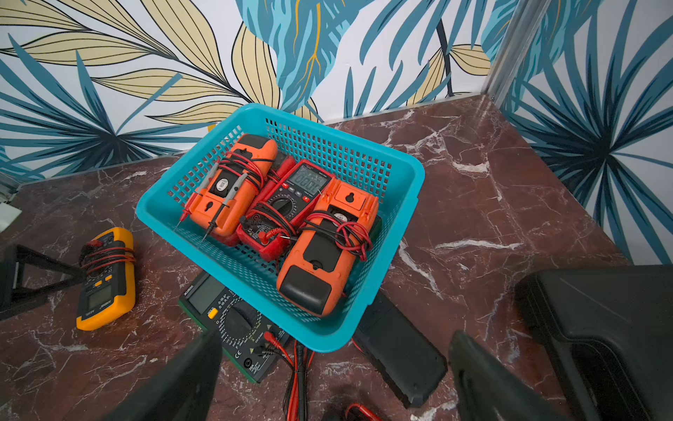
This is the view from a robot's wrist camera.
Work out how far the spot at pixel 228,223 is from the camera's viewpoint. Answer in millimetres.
358
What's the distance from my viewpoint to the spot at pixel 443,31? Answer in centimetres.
47.9
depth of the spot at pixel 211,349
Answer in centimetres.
9.0
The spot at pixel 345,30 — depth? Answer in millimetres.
453
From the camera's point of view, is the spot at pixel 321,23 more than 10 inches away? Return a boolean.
true
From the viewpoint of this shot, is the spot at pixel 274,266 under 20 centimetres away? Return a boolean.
false
